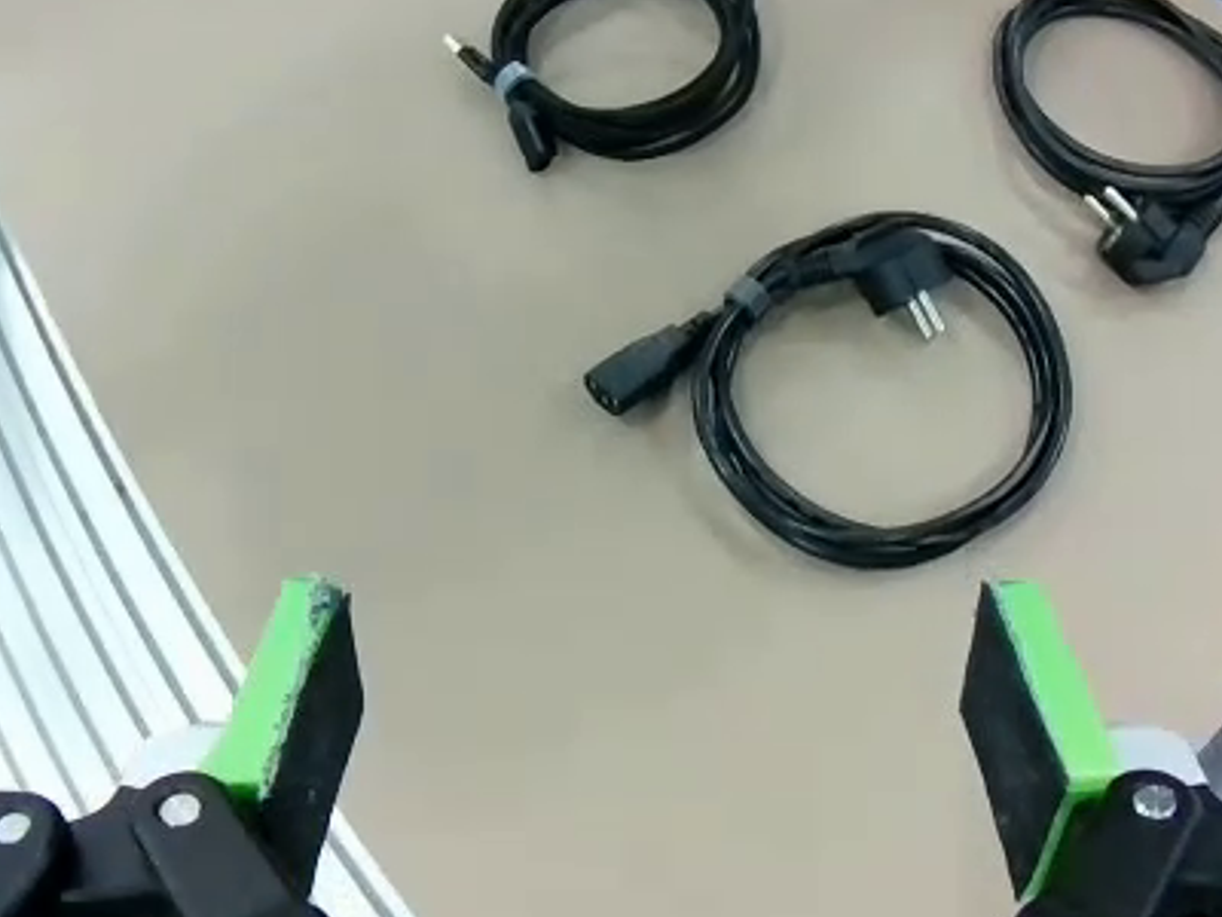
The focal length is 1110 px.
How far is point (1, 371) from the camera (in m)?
0.667
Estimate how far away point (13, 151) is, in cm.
56.5
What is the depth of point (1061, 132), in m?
0.484
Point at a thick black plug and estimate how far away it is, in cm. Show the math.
Position in the image: (646, 365)
Edge pixels: (591, 397), (698, 343)
Apparent size = sqrt((698 - 591)**2 + (397 - 343)**2) = 120 px
True size ~ 5.0 cm
Distance from the camera = focal length * true size / apparent size = 1110 * 5.0 / 120 = 46.2 cm
